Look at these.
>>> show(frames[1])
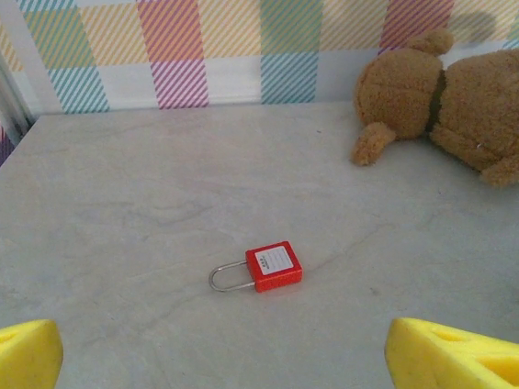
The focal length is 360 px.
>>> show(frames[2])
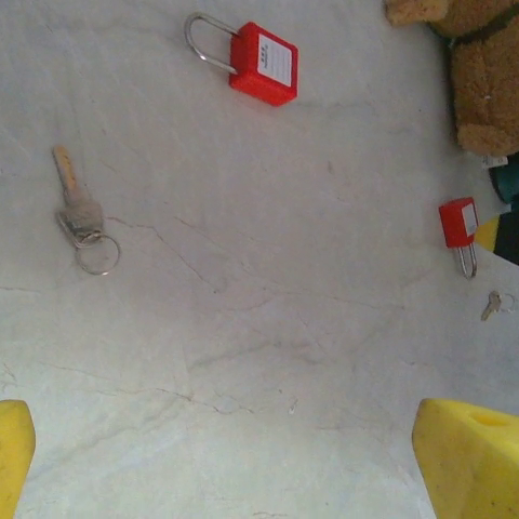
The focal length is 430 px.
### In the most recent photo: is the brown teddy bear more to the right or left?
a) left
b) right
b

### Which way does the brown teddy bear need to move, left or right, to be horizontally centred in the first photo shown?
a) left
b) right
a

